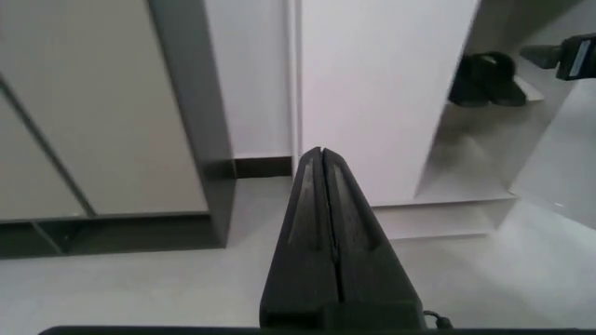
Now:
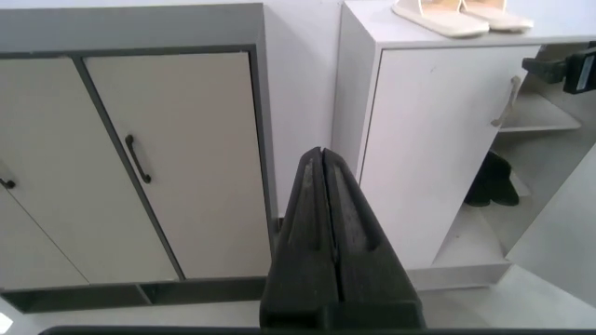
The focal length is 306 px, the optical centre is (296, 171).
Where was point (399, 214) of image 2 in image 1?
[363, 110]
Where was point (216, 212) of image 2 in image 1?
[107, 100]
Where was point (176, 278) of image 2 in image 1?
[82, 213]
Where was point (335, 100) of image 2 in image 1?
out of view
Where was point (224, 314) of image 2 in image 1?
[154, 266]
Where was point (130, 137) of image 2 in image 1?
out of view
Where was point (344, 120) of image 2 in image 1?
out of view
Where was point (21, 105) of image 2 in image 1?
out of view
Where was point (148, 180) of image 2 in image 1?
out of view
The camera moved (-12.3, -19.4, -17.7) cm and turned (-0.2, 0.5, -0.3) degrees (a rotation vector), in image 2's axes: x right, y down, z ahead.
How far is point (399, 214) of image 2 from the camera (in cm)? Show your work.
In image 1: (363, 110)
Lens distortion: small
Without the rotation = (363, 110) rotated by (0.2, -0.5, 0.3) degrees = (361, 109)
Parallax in y = 109 - 214 = -105 px
Pixels from centre = 109 - 171 = -62 px
Depth = (focal length × move down - pixels from centre × move ahead) / parallax = (306 × (-19.4) - (-62) × (-17.7)) / (-105) = (-5936.4 - 1097.4) / (-105) = -7033.8 / (-105) = 67.0 cm
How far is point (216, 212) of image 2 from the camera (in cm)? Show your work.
In image 1: (107, 100)
Lens distortion: small
Without the rotation = (107, 100) rotated by (0.2, -0.5, 0.3) degrees = (104, 97)
Parallax in y = 97 - 212 = -115 px
Pixels from centre = 97 - 171 = -74 px
Depth = (focal length × move down - pixels from centre × move ahead) / parallax = (306 × (-19.4) - (-74) × (-17.7)) / (-115) = (-5936.4 - 1309.8) / (-115) = -7246.2 / (-115) = 63.0 cm
